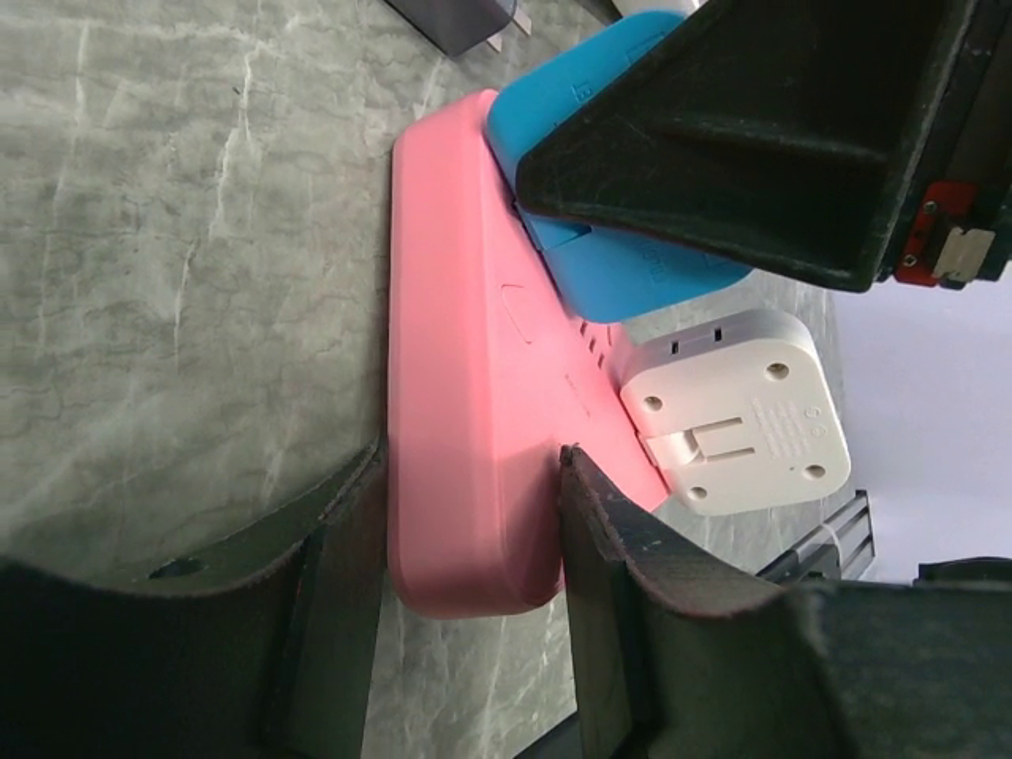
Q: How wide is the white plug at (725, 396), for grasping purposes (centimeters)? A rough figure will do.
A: It's about 6 cm across.
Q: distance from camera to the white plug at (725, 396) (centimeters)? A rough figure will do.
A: I'd estimate 18 cm.
